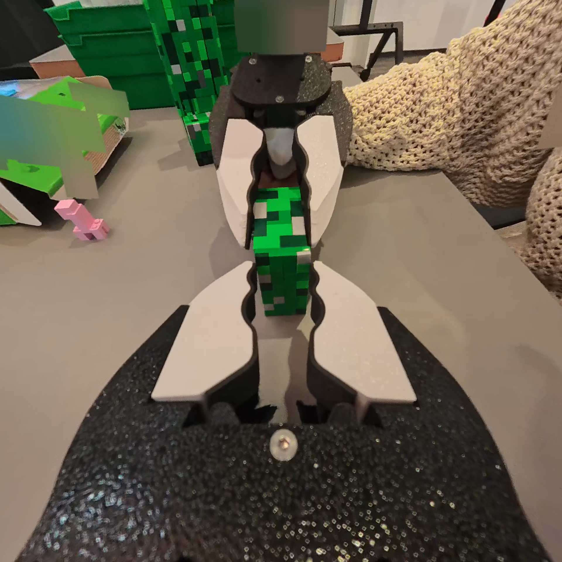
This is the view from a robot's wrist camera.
- Which is at a greater distance from the camera, the surface at (x=503, y=326) or the surface at (x=533, y=460)?
- the surface at (x=503, y=326)
- Need to know the nearer one: the surface at (x=364, y=400) or the surface at (x=541, y=489).
- the surface at (x=364, y=400)
- Tell me the distance from the viewpoint to the surface at (x=116, y=314). Use centimeters.
- 18.9 cm
- Using depth, how far is the surface at (x=503, y=326) from the surface at (x=541, y=489) in centimeters?
- 9.4 cm
- How far is the surface at (x=299, y=417) from where the picture was taken in centimeters?
- 14.2 cm
- What's the distance from my viewpoint to the surface at (x=298, y=96) in centimeters?
- 16.2 cm
